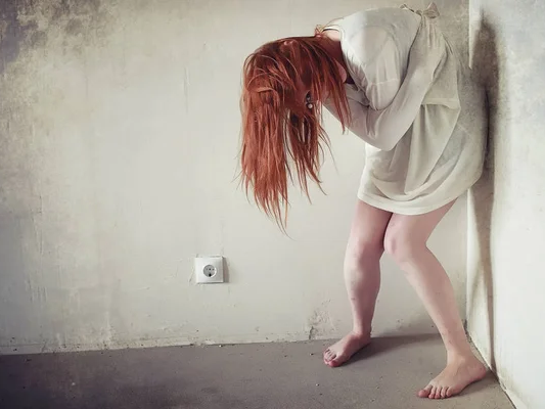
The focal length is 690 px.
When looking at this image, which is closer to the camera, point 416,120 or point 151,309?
point 416,120

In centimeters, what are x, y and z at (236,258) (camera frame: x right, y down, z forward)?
(-11, 16, 206)

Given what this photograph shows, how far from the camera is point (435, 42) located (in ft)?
5.35

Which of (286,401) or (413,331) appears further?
(413,331)

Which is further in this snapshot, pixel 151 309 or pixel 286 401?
pixel 151 309

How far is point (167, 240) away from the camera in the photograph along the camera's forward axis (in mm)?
2061

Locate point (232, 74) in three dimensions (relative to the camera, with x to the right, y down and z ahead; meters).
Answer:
(-0.11, -0.37, 1.96)

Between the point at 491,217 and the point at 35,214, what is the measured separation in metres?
1.29

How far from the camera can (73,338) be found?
211cm

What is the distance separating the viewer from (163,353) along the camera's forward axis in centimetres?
206

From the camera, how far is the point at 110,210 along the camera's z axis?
6.70 ft

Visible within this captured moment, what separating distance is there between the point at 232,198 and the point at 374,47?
2.26 ft

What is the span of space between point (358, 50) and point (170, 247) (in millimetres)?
872

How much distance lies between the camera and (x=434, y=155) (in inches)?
65.7

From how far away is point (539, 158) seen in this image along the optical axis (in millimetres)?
1420

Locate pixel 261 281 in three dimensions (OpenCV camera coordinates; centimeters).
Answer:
(-3, 23, 207)

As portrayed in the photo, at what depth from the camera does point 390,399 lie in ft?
5.67

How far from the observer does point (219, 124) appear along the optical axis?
1.99 metres

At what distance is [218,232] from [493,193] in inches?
31.3

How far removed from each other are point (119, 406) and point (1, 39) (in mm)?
1063

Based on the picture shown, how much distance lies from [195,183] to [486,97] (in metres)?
0.84
